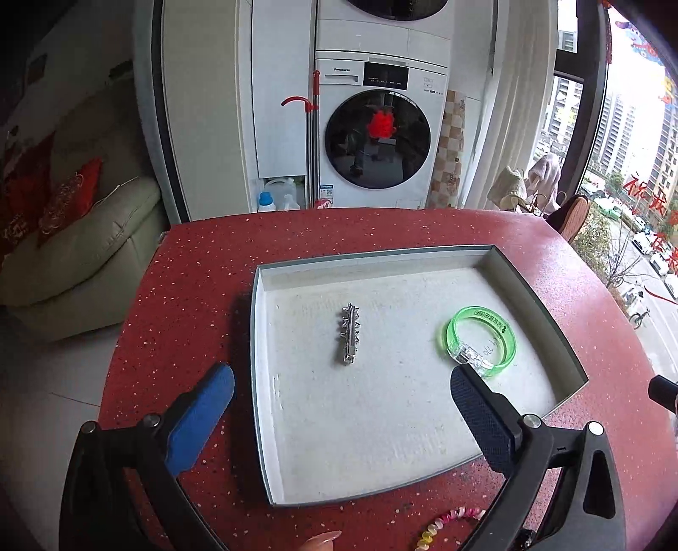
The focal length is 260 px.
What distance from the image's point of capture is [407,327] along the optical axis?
24.2 centimetres

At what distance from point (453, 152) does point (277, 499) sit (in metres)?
1.480

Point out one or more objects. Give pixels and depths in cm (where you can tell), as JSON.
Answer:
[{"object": "tray", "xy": [259, 381]}, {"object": "silver hair clip", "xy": [350, 334], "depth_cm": 22.6}, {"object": "green bracelet", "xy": [481, 339]}]

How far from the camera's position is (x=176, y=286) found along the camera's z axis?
0.903 feet

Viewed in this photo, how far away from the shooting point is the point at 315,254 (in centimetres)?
31.9

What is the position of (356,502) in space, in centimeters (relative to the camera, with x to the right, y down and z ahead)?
(1.0, 14.8, 13.7)

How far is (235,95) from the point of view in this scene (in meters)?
0.596

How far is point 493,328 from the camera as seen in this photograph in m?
0.239

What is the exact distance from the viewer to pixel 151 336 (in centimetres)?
22.3

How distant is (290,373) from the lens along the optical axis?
206mm

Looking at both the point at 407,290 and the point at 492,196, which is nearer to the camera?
the point at 407,290

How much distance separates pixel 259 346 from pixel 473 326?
0.207 m

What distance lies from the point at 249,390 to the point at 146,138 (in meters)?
0.975

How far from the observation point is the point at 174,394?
183mm

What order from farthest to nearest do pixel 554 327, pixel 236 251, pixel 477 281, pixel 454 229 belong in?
pixel 454 229 → pixel 236 251 → pixel 477 281 → pixel 554 327

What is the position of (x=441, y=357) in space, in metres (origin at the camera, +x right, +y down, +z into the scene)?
(0.090, 0.061, 0.219)

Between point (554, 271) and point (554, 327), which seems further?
point (554, 271)

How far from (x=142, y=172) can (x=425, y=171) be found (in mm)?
1324
